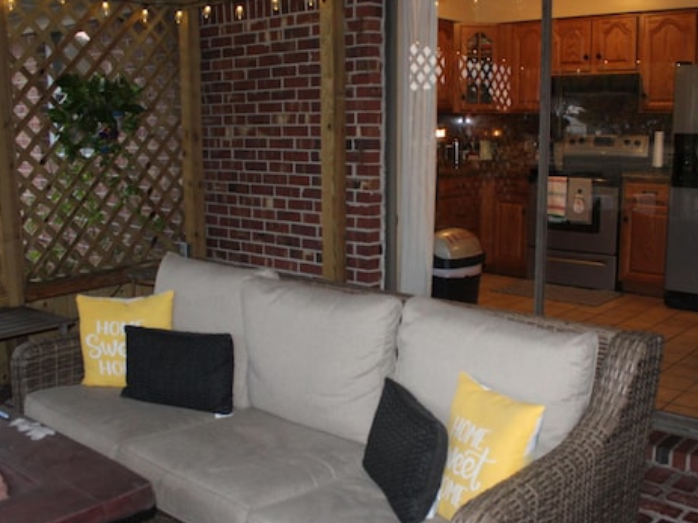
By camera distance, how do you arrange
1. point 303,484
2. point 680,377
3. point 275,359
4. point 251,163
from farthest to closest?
point 251,163, point 680,377, point 275,359, point 303,484

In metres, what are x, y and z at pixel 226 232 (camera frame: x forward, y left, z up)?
(5.05, 0.74, 0.17)

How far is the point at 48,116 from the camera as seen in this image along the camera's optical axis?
4.32 meters

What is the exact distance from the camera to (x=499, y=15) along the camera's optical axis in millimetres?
4494

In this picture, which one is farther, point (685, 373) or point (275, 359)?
point (685, 373)

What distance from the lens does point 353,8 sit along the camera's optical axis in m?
4.17

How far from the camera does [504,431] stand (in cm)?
204

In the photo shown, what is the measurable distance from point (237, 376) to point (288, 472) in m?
0.68

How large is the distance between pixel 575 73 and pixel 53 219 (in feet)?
9.74

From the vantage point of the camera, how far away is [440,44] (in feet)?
14.2

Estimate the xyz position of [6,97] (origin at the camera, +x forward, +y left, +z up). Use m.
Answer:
(4.17, 1.70, 0.82)

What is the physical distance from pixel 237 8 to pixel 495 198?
1.82 meters

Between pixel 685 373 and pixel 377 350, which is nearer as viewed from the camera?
pixel 377 350

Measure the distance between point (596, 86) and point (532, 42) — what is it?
0.60 metres

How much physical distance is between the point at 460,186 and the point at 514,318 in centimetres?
241

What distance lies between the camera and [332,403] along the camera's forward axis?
2696 mm

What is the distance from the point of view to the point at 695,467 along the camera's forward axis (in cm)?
317

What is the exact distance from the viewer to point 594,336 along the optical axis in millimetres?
2175

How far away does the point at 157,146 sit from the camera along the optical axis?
5.08 m

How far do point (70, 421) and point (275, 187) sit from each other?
2100 mm

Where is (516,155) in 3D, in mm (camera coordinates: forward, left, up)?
(4522, -921, 581)

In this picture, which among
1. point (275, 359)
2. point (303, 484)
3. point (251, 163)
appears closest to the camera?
point (303, 484)
